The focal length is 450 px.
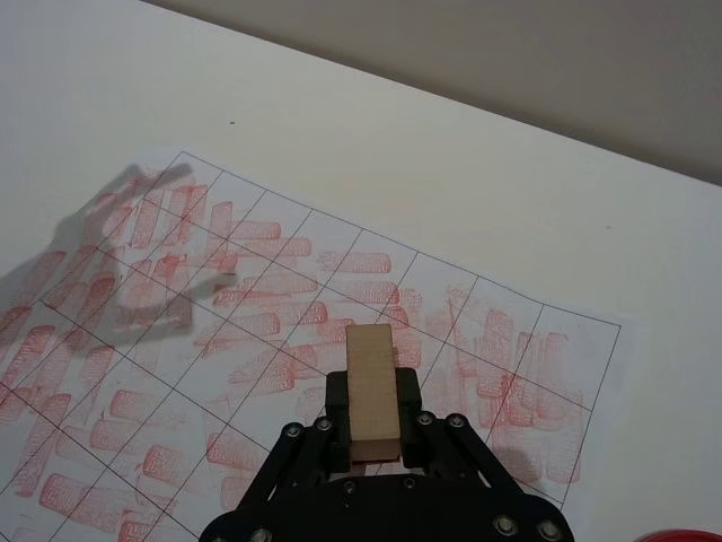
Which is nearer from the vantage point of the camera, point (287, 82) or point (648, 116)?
point (648, 116)

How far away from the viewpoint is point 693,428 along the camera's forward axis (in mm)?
170

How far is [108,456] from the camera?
0.647 ft

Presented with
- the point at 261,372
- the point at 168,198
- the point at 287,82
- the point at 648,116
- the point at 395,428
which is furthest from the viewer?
the point at 287,82

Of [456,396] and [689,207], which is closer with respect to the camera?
[456,396]

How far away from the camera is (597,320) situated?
19.2 centimetres

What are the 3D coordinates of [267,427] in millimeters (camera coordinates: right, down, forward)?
(-40, 68, 193)

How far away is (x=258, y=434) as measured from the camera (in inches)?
7.57

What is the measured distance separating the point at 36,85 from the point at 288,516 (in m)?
0.374

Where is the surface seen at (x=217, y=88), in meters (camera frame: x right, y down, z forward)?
(-0.095, -0.122, 0.296)

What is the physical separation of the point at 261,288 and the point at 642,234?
0.185 m

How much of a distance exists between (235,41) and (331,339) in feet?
0.776

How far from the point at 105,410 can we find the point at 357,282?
13.3cm

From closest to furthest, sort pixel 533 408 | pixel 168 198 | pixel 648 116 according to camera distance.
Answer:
pixel 533 408
pixel 648 116
pixel 168 198

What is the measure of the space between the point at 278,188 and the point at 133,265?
0.296 feet

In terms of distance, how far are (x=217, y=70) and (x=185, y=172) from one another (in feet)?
0.283

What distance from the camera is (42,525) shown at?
0.618 feet

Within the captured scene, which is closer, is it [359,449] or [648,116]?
[359,449]

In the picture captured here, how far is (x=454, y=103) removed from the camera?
261 mm

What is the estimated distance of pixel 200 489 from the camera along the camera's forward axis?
0.607 feet

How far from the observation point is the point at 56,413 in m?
0.210

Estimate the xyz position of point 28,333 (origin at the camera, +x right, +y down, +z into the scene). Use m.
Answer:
(-0.175, 0.033, 0.233)

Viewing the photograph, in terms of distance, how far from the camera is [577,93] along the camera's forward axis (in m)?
0.241
